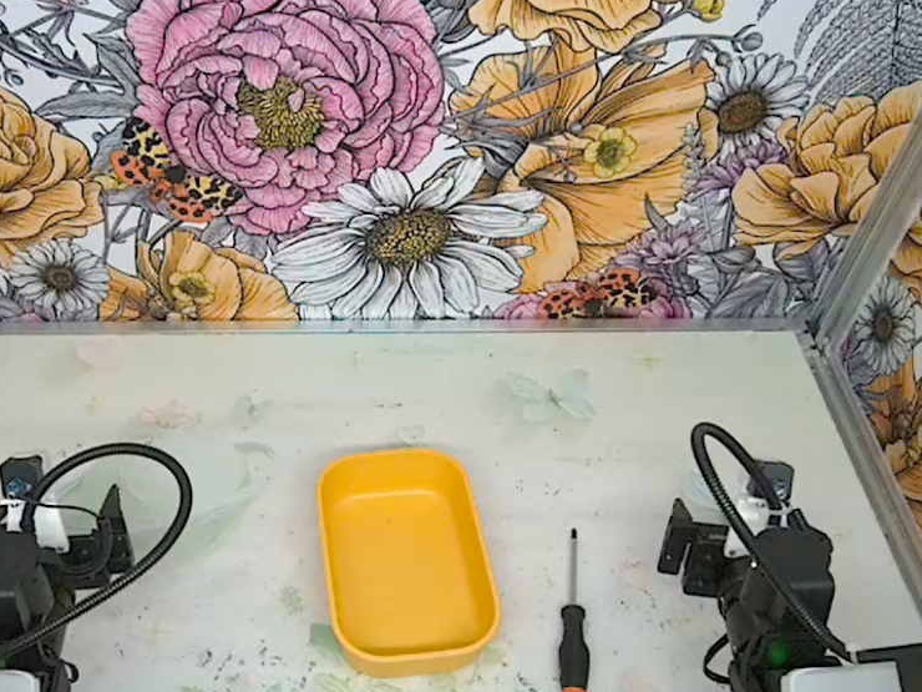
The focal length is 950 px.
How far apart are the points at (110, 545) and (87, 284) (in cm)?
47.6
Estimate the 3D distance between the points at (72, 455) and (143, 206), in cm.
45.0
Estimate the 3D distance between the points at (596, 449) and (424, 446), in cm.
20.4
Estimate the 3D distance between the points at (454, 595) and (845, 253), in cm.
68.3
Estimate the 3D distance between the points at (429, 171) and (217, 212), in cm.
25.9
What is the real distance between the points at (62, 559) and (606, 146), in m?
0.74
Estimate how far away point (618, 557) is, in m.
1.03
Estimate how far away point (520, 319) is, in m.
1.28
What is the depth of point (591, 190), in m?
1.12
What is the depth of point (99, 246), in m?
1.19
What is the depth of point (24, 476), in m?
0.80
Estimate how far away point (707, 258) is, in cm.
120.5
